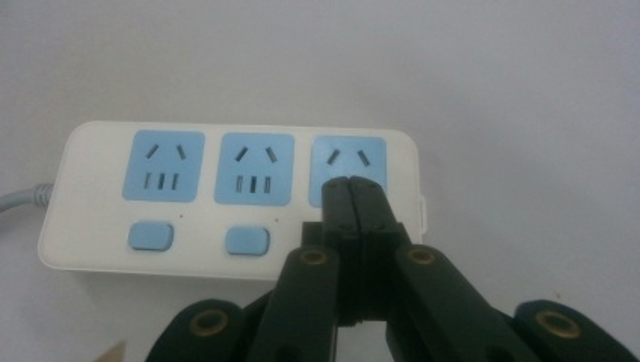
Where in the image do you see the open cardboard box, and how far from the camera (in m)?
No open cardboard box visible.
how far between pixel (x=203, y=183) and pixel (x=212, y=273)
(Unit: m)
About 0.040 metres.
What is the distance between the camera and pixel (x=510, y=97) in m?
About 0.192 metres.
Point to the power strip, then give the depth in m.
(x=227, y=196), 0.146 metres
